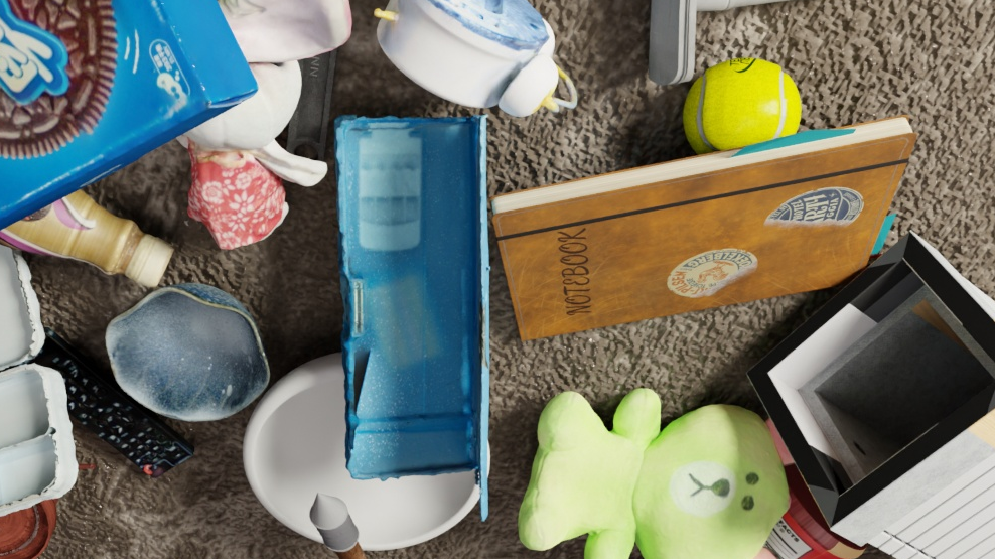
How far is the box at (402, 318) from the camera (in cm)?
54.6
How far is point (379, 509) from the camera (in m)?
0.650
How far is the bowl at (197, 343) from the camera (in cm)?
64.4
